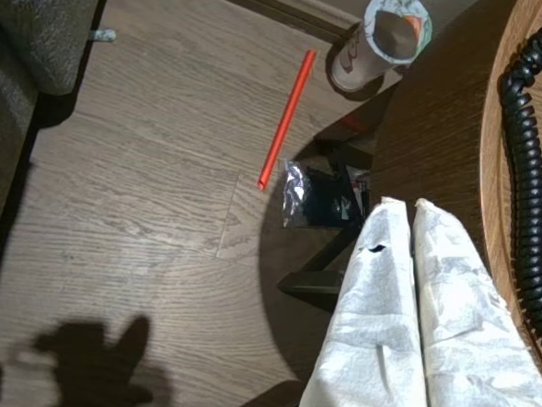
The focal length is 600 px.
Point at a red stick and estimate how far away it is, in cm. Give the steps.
Position in the image: (287, 120)
Endpoints: (259, 189), (312, 50)
Size in the image = √((312 − 259)² + (189 − 50)²) = 149 px
Actual size ≈ 23.8 cm
Depth = focal length × actual size ÷ size in the image = 600 × 23.8 ÷ 149 = 95.8 cm
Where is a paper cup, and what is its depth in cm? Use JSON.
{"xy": [389, 40], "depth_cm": 79.3}
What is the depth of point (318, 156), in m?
0.936
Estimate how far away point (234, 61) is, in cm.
89.5
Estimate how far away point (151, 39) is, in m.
0.852
